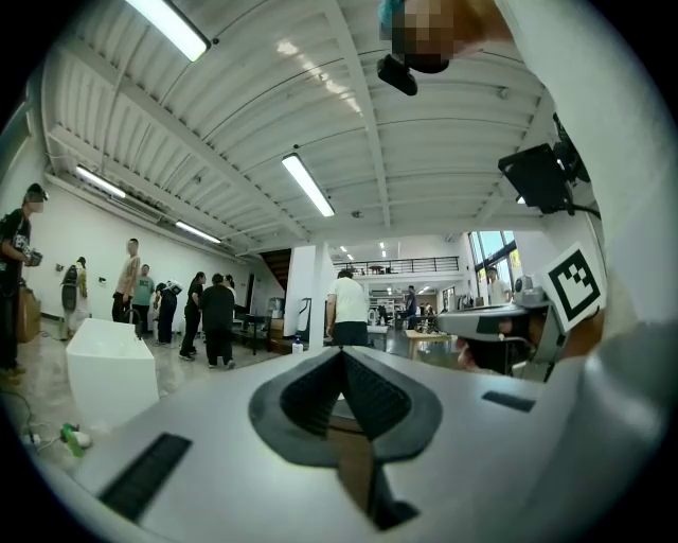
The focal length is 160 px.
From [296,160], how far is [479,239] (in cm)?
445.5

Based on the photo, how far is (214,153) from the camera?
1.348 meters

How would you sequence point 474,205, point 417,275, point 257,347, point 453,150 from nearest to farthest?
point 453,150, point 474,205, point 257,347, point 417,275

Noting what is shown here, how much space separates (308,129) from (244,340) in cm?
418.2

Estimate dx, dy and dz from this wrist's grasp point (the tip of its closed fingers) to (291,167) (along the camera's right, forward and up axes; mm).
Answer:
(-507, 1318, 1111)

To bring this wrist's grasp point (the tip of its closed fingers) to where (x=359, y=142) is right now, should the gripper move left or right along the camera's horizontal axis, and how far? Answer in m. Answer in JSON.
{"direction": "right", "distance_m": 0.195}

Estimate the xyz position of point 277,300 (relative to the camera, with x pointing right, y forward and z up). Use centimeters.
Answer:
(-177.0, 422.1, -83.6)

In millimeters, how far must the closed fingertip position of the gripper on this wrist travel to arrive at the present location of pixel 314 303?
3081

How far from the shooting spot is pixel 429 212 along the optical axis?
2.661m

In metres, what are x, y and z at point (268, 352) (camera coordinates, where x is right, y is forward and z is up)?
(-1.508, 2.961, -1.716)

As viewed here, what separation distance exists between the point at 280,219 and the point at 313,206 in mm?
624

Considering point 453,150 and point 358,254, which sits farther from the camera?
point 358,254

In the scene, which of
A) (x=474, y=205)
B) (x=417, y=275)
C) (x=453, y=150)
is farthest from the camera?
(x=417, y=275)

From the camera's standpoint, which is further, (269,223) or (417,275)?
(417,275)

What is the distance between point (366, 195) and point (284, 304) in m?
3.439

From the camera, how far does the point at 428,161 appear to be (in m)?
1.629

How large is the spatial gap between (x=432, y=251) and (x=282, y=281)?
4.234m

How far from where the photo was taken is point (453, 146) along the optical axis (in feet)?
4.398

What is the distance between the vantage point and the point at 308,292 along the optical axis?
3.918 meters

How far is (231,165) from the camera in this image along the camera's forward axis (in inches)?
63.15

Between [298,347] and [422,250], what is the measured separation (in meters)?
3.968

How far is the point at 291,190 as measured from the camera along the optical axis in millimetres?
2197

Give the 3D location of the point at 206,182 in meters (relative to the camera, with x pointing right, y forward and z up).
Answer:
(-2.041, 1.815, 1.330)

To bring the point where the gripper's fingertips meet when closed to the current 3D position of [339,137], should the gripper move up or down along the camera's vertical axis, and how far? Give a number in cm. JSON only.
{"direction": "up", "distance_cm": 144.6}

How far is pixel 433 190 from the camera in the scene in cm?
212.6

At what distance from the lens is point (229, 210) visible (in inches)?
100.44

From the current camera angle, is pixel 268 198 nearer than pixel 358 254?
Yes
